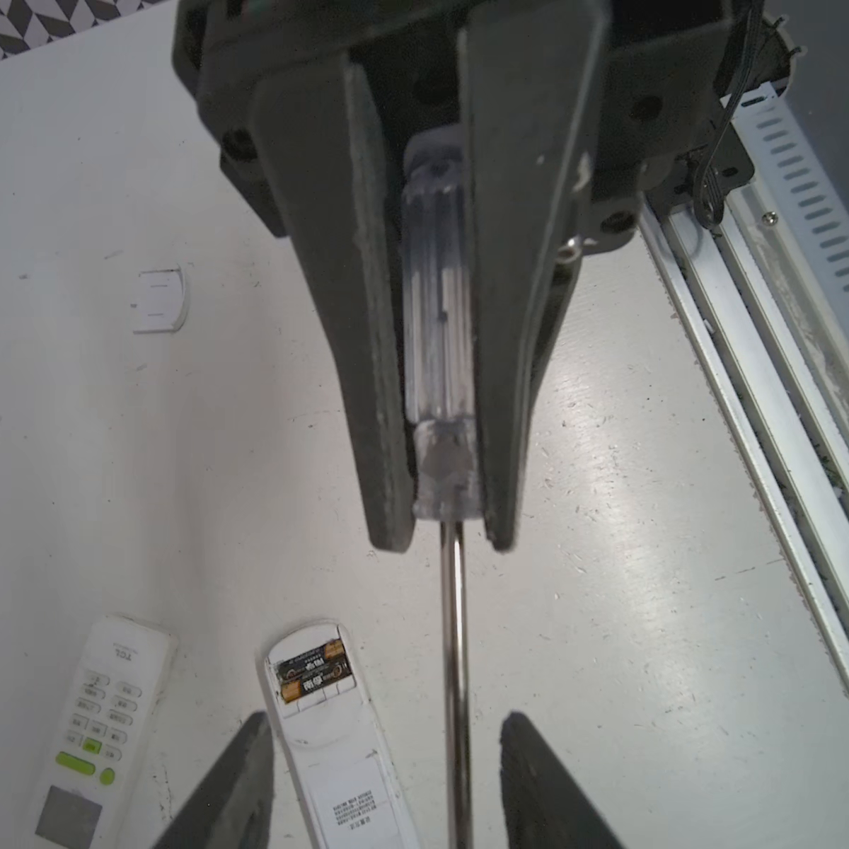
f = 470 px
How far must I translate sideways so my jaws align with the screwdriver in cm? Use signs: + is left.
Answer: -1.2
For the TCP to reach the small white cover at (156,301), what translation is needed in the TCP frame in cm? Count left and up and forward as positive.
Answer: (16.6, 2.4, 32.5)
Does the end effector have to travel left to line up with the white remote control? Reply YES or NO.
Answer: YES
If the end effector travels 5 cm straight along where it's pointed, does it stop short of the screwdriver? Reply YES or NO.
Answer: NO
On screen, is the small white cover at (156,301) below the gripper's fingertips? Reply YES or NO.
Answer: NO
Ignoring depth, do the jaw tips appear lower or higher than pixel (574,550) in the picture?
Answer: lower
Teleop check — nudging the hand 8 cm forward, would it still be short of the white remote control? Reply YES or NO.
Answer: YES
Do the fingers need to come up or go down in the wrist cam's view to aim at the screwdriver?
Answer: up
